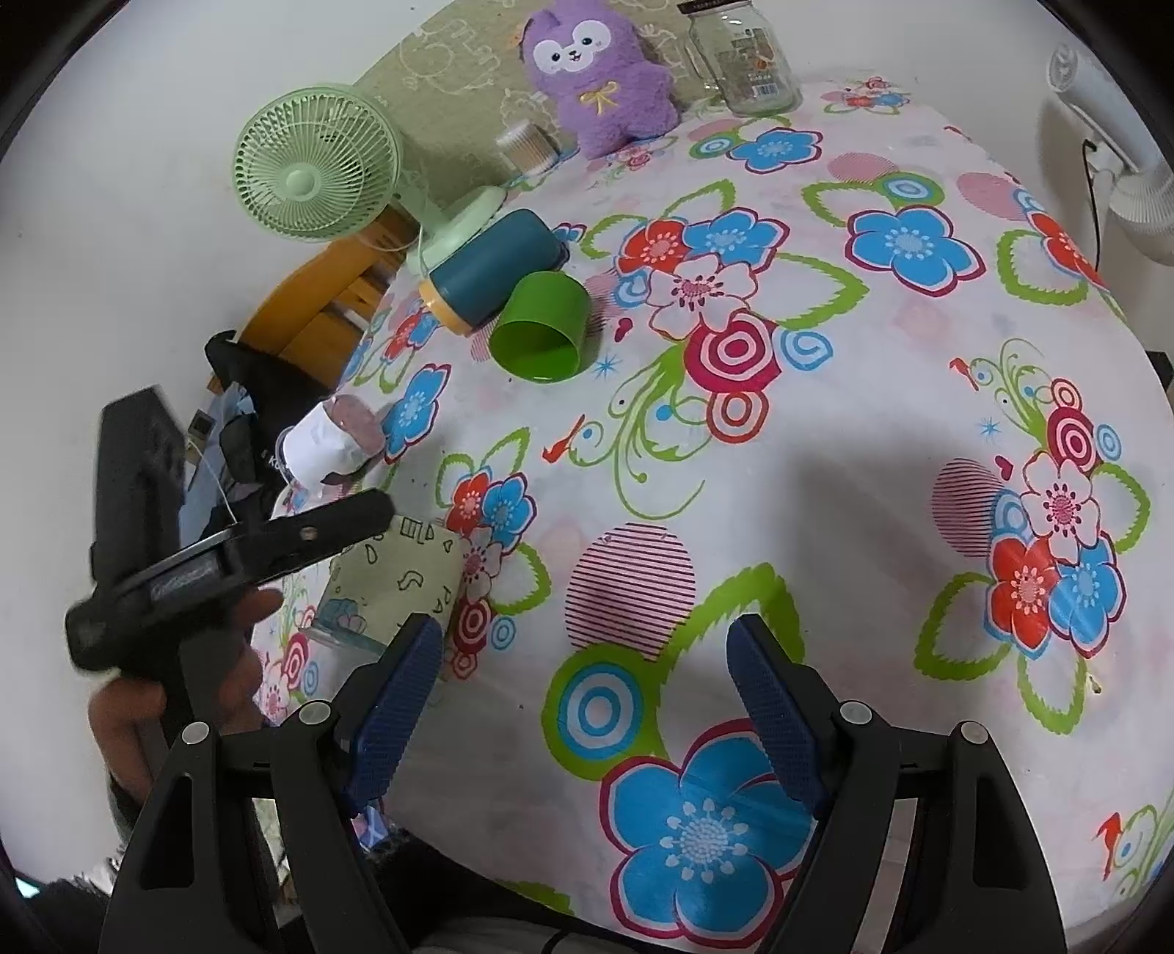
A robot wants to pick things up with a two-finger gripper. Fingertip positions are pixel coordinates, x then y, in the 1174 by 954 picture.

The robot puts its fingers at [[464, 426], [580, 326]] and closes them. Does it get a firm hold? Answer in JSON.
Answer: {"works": false, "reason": "slips"}

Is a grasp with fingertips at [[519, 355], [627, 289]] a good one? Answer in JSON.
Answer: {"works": false, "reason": "finger_hits_object"}

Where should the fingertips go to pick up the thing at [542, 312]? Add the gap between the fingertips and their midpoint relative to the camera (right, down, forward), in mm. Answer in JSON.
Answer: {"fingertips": [[492, 380], [605, 284]], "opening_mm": 88, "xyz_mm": [-21, -100, 252]}

